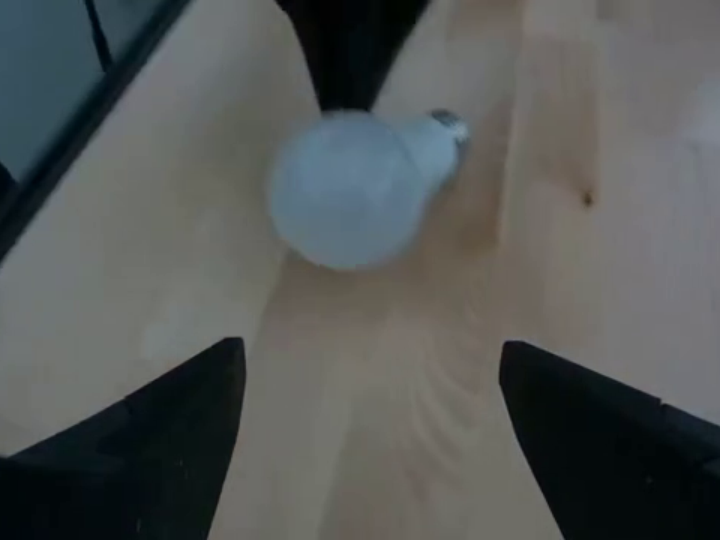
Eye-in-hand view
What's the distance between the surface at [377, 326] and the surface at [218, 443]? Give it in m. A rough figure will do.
My estimate is 0.11 m.

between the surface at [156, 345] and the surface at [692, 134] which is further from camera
The surface at [692, 134] is further away.

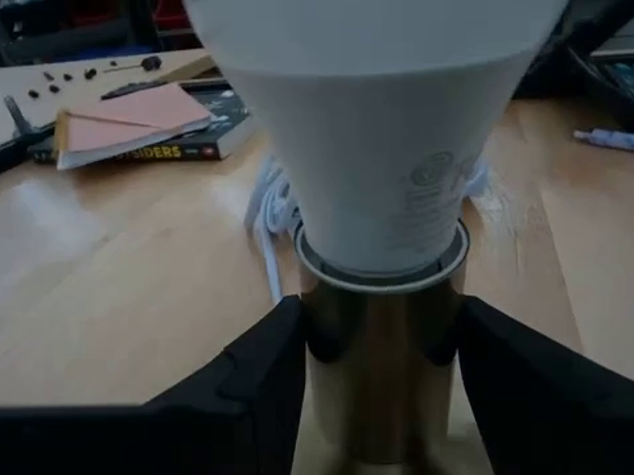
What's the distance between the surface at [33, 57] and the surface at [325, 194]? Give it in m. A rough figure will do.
My estimate is 3.14 m.

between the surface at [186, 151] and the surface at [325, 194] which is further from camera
The surface at [186, 151] is further away.

